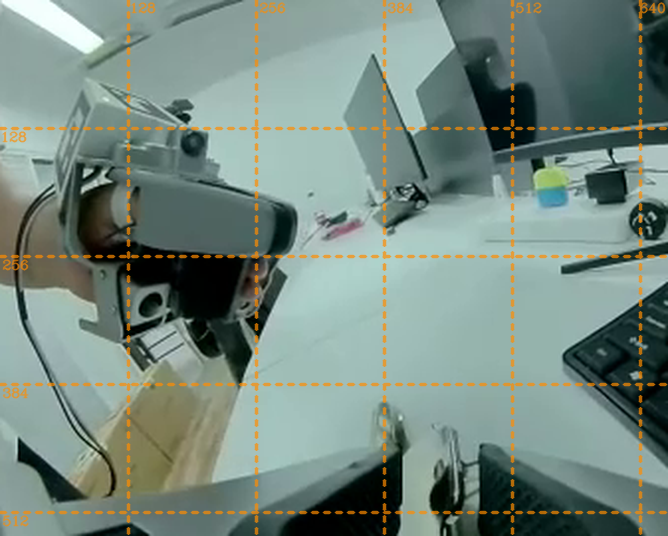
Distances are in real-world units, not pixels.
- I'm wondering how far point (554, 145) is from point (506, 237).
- 16 centimetres
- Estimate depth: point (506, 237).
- 37 centimetres
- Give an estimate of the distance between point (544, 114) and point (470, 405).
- 29 centimetres
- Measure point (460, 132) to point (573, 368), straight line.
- 78 centimetres
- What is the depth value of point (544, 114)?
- 23 centimetres
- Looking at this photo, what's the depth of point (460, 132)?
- 73 centimetres
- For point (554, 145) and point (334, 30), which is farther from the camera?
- Point (334, 30)
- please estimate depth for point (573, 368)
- 12 centimetres
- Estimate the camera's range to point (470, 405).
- 15 centimetres
